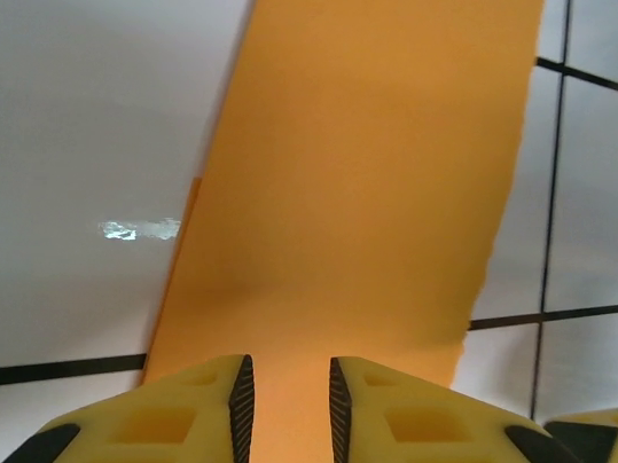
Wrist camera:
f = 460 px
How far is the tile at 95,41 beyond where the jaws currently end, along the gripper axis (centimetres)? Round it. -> 4
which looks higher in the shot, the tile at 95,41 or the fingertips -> the tile at 95,41
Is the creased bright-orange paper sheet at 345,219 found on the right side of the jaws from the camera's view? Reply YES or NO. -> YES
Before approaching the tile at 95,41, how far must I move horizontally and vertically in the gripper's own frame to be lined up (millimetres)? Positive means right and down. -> (-44, -62)
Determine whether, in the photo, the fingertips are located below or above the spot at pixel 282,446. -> above
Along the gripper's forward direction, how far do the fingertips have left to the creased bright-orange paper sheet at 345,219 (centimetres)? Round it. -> 5
